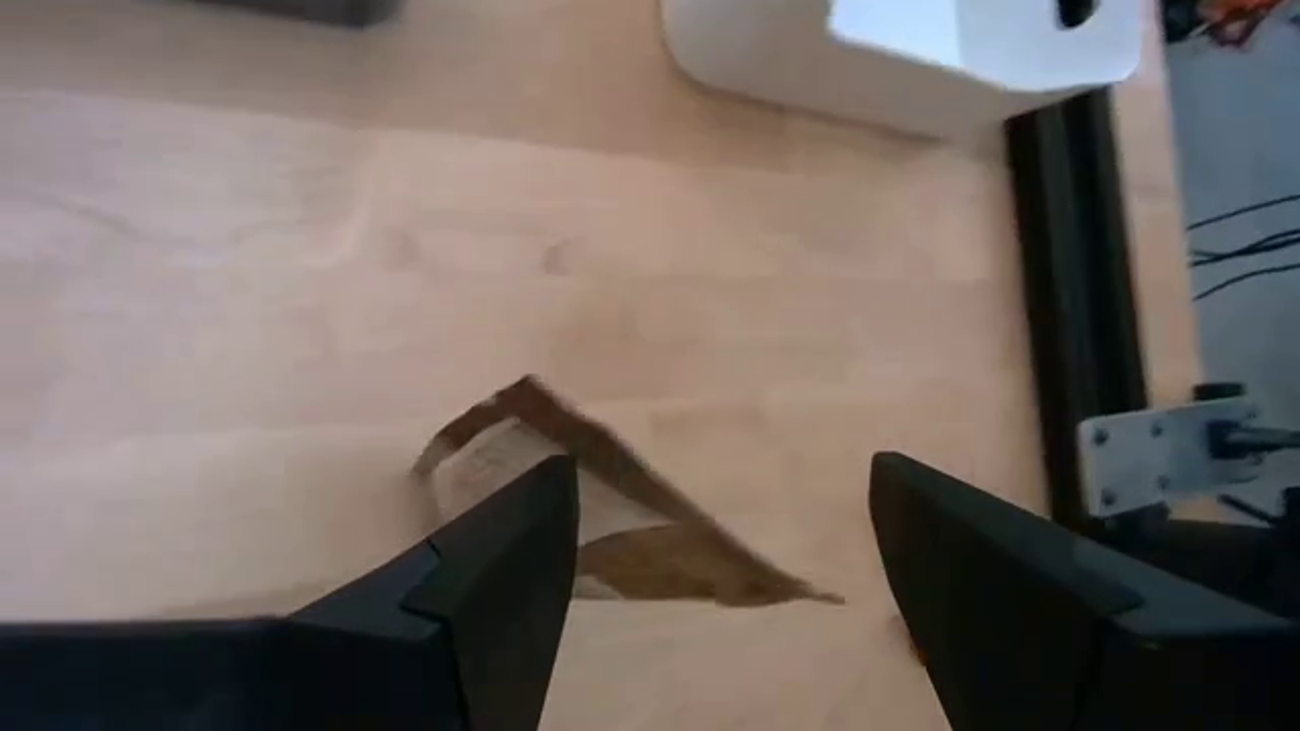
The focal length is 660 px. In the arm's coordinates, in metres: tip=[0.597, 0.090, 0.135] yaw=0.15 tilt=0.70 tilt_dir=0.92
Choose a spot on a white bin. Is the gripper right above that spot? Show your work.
White bin: at (931, 68)
Going straight down, the gripper lands at: (488, 467)
Error right in the picture ≈ 0.146 m
Error up in the picture ≈ 0.151 m
Picture right, in the arm's axes = (cos(yaw), sin(yaw)) = (cos(0.15), sin(0.15)) = (0.989, 0.149)
Picture up, in the arm's axes = (-sin(yaw), cos(yaw)) = (-0.149, 0.989)
Move = error right · picture right + error up · picture up = 0.146 · (0.989, 0.149) + 0.151 · (-0.149, 0.989) = (0.122, 0.171) m
Target = tip + move = (0.597, 0.090) + (0.122, 0.171) = (0.719, 0.261) m
Distance to move = √(0.122² + 0.171²) = 0.210 m
Lined up (within 0.02 m)? 0.210 ≥ 0.02, so no
